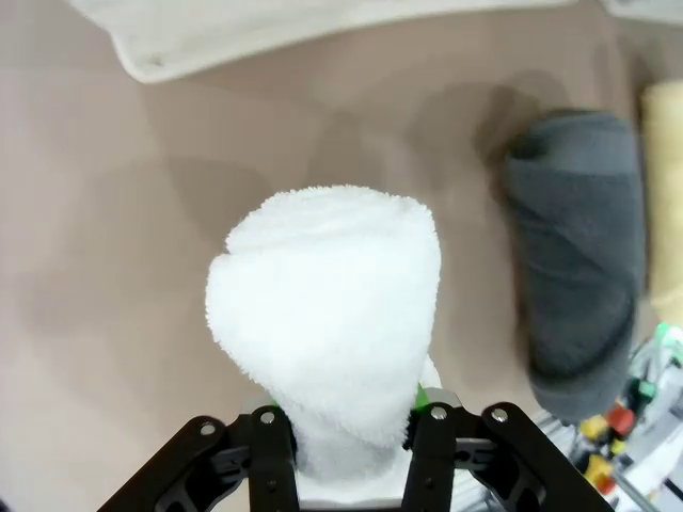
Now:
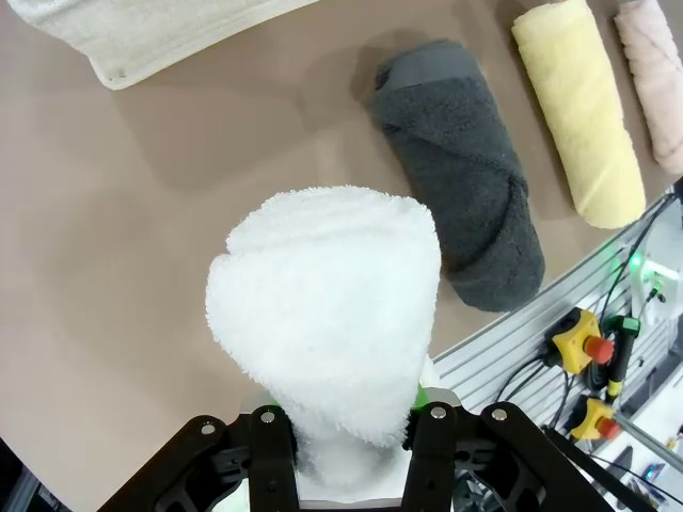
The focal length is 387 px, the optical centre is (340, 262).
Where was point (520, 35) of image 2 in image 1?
[655, 108]
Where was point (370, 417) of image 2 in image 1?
moved
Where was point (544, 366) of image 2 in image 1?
[560, 423]
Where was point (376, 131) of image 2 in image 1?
[492, 201]
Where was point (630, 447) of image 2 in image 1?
[617, 498]
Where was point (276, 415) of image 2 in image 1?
on the gripper
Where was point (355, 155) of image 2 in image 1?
[464, 226]
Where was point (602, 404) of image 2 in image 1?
[603, 461]
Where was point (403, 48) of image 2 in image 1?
[538, 97]
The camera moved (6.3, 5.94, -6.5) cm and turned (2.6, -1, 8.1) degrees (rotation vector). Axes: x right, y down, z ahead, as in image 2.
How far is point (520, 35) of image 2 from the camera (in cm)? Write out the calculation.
Match in image 1: (655, 108)
Lens distortion: too large to triangulate
Estimated depth ≈ 26.8 cm
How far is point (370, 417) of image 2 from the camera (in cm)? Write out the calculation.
Match in image 1: it moved, so can't triangulate
Estimated depth ≈ 10.8 cm
